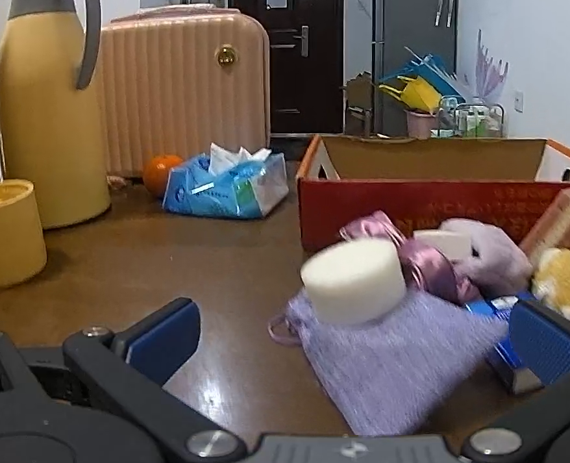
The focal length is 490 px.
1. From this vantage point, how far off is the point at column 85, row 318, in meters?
0.350m.
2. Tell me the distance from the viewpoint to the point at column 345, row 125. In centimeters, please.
463.9cm.
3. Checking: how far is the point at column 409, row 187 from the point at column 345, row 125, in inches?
171.9in.
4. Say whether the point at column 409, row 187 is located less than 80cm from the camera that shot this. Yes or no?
Yes.
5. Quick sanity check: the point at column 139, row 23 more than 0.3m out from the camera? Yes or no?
Yes.
